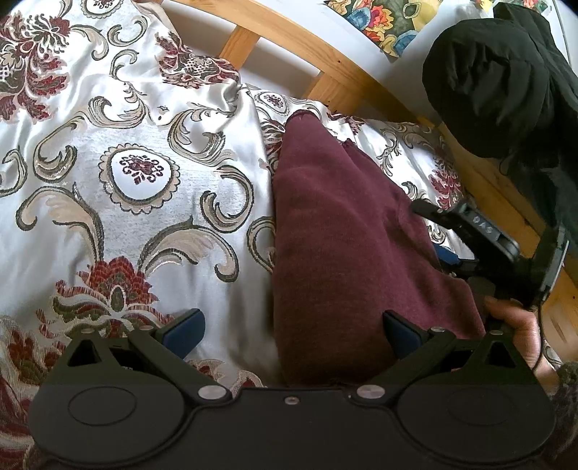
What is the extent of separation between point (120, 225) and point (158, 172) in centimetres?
5.7

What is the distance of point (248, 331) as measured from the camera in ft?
0.542

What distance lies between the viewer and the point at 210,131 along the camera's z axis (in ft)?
0.805

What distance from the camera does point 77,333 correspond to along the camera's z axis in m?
0.092

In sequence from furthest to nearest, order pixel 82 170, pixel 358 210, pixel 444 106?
pixel 444 106
pixel 358 210
pixel 82 170

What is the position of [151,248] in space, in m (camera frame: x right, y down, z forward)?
(-0.086, 0.000, 0.151)

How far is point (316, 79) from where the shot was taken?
45.5 cm

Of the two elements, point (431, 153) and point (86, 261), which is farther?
point (431, 153)

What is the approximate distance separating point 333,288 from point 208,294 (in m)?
0.077

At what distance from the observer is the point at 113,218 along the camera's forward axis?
14.0cm

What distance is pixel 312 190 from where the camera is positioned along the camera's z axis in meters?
0.197

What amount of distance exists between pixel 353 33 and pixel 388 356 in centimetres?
62.1

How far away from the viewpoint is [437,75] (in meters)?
0.322

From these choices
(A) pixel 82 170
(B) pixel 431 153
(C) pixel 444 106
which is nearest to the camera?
(A) pixel 82 170

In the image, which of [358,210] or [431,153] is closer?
[358,210]

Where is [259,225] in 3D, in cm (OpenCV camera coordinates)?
(-2.6, -1.8, 21.4)

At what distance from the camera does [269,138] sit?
28.2 centimetres

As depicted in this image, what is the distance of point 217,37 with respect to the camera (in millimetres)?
347

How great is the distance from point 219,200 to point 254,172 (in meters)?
0.051

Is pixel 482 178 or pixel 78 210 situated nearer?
pixel 78 210

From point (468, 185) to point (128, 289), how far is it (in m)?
0.680

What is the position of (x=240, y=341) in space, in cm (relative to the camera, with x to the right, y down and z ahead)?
(-3.2, 5.8, 15.8)

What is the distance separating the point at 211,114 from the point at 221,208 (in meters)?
0.137
